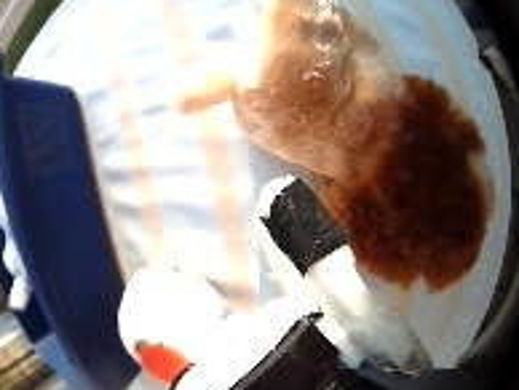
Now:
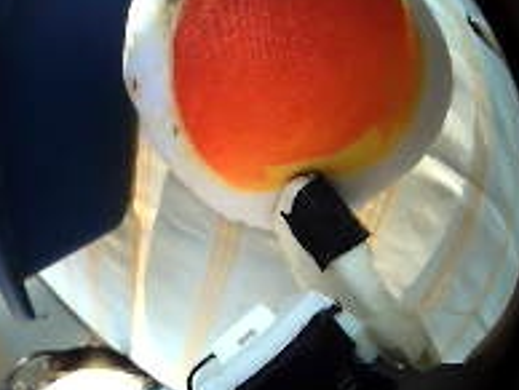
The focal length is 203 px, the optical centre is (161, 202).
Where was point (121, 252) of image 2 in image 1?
hidden
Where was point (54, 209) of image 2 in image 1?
[119, 378]
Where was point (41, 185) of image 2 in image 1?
[112, 375]
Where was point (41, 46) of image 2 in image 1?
[94, 343]
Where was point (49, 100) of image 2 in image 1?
[104, 353]
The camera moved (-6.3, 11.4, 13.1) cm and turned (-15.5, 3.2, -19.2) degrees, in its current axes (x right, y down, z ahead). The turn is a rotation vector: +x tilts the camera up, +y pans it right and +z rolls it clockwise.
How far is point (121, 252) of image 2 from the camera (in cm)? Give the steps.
Match in image 1: hidden, so can't triangulate
Depth by eye: about 17.6 cm
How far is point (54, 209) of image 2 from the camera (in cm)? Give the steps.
Match in image 1: (119, 378)
Lens distortion: too large to triangulate
Depth by eye: about 9.0 cm
